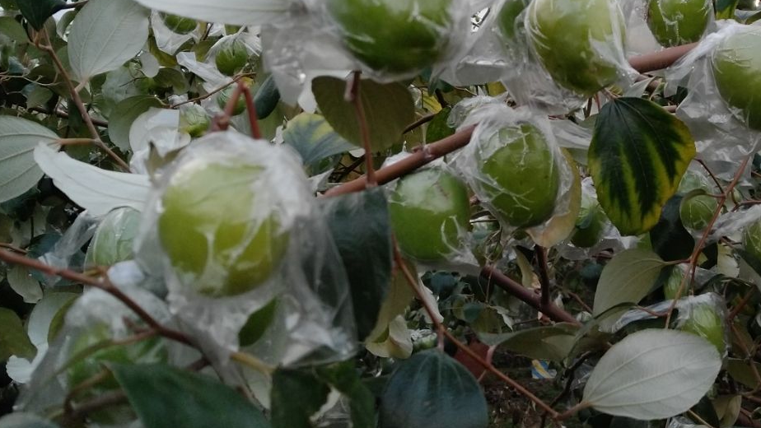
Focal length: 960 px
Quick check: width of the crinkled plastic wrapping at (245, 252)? Something like 65 mm.
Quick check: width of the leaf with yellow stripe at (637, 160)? Something like 55 mm.
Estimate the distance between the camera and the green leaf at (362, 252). Roughly 374 mm.
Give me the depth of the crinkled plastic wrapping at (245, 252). 338 mm or so.
